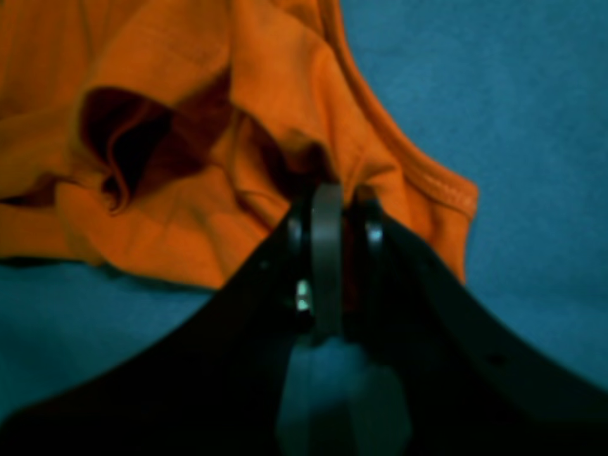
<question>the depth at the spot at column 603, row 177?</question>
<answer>approximately 9.5 centimetres</answer>
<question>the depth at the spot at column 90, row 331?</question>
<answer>approximately 19.8 centimetres</answer>
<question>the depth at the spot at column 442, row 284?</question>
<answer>approximately 7.2 centimetres</answer>
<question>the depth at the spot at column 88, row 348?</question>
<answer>approximately 19.8 centimetres</answer>
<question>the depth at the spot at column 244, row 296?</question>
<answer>approximately 7.3 centimetres</answer>
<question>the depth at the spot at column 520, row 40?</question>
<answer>approximately 10.9 centimetres</answer>
